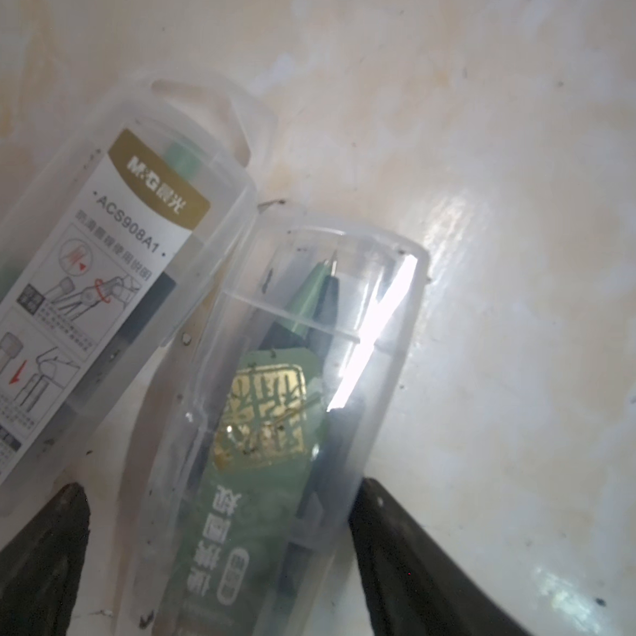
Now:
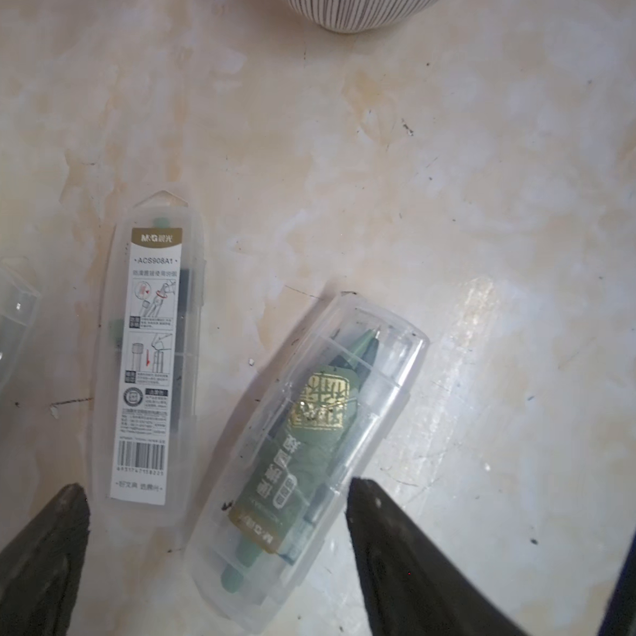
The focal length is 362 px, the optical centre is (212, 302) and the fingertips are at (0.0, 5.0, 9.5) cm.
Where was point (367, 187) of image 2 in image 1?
[409, 12]
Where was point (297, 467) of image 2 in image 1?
[243, 535]
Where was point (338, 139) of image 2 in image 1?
out of view
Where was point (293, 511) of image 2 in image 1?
[254, 601]
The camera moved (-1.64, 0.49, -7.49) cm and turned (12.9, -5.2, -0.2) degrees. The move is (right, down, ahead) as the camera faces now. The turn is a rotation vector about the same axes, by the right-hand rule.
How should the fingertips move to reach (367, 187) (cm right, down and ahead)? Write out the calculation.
In image 1: (409, 12)
Lens distortion: small
Without the rotation = (409, 12) rotated by (-12.9, 5.2, 0.2) degrees = (423, 117)
Parallax in y = 117 - 187 = -70 px
Pixels from centre = 117 - 302 = -185 px
Depth = (focal length × move down - pixels from centre × move ahead) / parallax = (362 × 0.49 - (-185) × (-7.49)) / (-70) = (177.38 - 1385.65) / (-70) = -1208.27 / (-70) = 17.3 cm
Right of the camera ≈ 7.4 cm
Down from the camera ≈ -5.1 cm
Offset = (right, down, depth) - fingertips = (7.4, -5.1, 17.3) - (0.0, 5.0, 9.5) = (7.4, -10.1, 7.8) cm
Would the fingertips close on that exact spot? no
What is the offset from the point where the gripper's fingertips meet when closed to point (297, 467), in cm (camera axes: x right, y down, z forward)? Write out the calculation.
In image 1: (243, 535)
Lens distortion: small
Without the rotation = (243, 535) rotated by (-12.9, 5.2, 0.2) degrees = (285, 677)
Parallax in y = 677 - 467 = 210 px
Pixels from centre = 677 - 302 = 375 px
Depth = (focal length × move down - pixels from centre × move ahead) / parallax = (362 × 0.49 - 375 × (-7.49)) / 210 = (177.38 - (-2808.75)) / 210 = 2986.13 / 210 = 14.2 cm
Right of the camera ≈ 3.3 cm
Down from the camera ≈ 6.1 cm
Offset = (right, down, depth) - fingertips = (3.3, 6.1, 14.2) - (0.0, 5.0, 9.5) = (3.3, 1.1, 4.7) cm
Would the fingertips close on that exact spot? no
